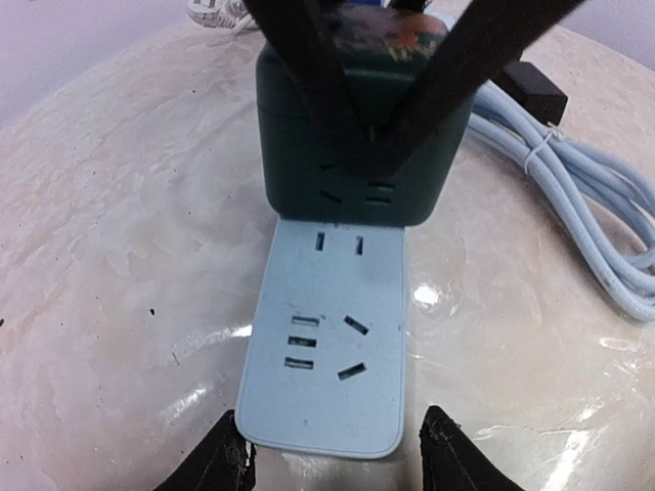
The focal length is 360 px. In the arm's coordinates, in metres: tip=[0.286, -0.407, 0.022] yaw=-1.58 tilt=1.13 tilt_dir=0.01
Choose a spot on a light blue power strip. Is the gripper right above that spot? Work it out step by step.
Light blue power strip: pixel (321, 391)
Where the gripper would land: (332, 425)
Offset right in the image ≈ -0.001 m
Offset up in the image ≈ 0.005 m
Image right, in the arm's axes = (cos(yaw), sin(yaw)) = (cos(-1.58), sin(-1.58)) = (-0.009, -1.000)
Image up, in the arm's axes = (-sin(yaw), cos(yaw)) = (1.000, -0.009)
Move = offset right * image right + offset up * image up = -0.001 * (-0.009, -1.000) + 0.005 * (1.000, -0.009) = (0.005, 0.001) m
New position = tip + move = (0.286, -0.407) + (0.005, 0.001) = (0.291, -0.406) m
Distance to move = sqrt(0.005^2 + 0.001^2) = 0.005 m
Lined up (within 0.02 m)? 0.005 < 0.02, so yes
